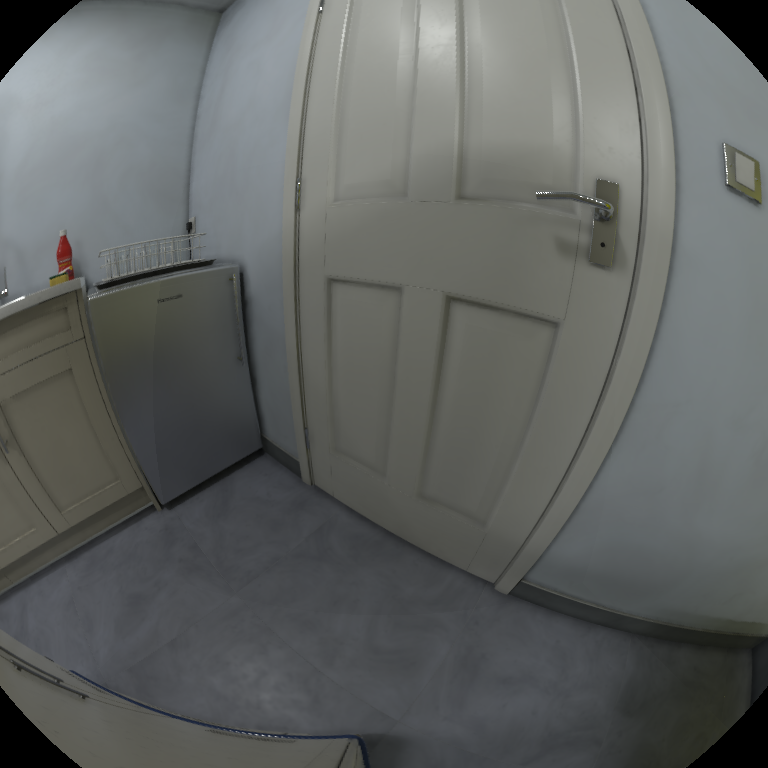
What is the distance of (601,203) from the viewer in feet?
0.927

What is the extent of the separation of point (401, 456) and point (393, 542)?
377 millimetres

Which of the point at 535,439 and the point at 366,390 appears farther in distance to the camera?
the point at 366,390

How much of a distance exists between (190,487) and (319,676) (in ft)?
2.794

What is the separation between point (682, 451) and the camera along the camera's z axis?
1.132 feet

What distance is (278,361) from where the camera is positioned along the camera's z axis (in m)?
0.968

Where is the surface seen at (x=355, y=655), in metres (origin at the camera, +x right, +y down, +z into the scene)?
(-0.077, 0.729, 0.551)

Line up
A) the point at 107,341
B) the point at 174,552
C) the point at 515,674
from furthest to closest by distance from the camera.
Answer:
the point at 174,552 → the point at 107,341 → the point at 515,674

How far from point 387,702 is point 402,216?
1149mm

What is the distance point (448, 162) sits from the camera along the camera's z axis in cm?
44.0

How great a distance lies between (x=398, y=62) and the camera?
14.75 inches

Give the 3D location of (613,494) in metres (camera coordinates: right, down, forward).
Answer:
(0.486, 0.234, 0.460)

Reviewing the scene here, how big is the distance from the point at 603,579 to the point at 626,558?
10.8 cm

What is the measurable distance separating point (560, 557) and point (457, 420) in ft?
1.574

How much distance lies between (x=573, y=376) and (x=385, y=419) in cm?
48.1

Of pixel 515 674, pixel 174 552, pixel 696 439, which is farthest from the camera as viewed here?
pixel 174 552

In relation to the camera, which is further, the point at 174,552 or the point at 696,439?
the point at 174,552

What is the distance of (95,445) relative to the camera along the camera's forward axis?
2.041ft

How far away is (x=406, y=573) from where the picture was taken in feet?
2.651

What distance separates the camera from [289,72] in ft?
1.656

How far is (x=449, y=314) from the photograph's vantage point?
0.576 m

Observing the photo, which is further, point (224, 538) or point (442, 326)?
point (224, 538)

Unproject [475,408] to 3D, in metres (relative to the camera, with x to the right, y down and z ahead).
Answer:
(0.195, 0.052, 0.607)
